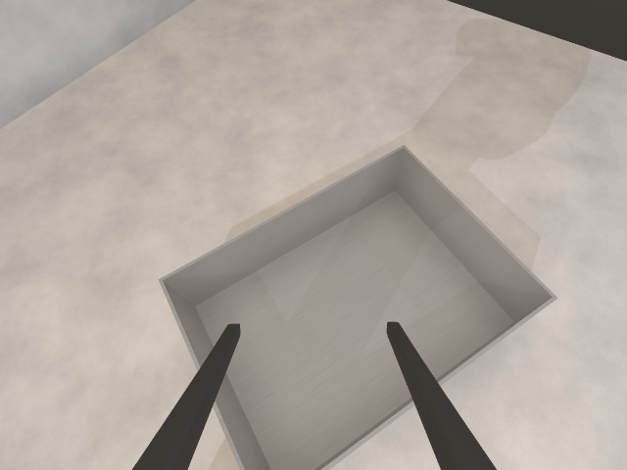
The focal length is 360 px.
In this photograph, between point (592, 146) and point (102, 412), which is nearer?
point (102, 412)

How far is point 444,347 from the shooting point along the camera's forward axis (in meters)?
0.29

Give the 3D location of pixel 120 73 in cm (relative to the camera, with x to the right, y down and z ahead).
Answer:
(-25.8, -21.6, 49.2)

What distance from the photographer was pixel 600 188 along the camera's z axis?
34.9 cm

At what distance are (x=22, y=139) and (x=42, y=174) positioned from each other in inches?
2.85

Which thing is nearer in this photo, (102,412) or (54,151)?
(102,412)

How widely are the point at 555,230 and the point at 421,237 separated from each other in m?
0.13

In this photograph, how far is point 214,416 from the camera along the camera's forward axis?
28.2cm

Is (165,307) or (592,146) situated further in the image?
(592,146)

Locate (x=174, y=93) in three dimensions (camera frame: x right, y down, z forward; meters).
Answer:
(-0.176, -0.180, 0.465)

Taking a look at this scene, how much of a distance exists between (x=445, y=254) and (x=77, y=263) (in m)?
0.35

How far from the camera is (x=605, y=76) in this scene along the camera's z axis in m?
0.42

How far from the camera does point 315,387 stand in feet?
0.93

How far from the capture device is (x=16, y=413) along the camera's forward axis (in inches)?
11.67

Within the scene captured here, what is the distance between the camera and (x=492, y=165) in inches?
14.65

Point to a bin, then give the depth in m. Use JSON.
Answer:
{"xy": [340, 306], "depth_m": 0.311}

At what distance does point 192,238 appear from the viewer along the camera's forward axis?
1.183 feet

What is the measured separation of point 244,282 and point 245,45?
0.35 m
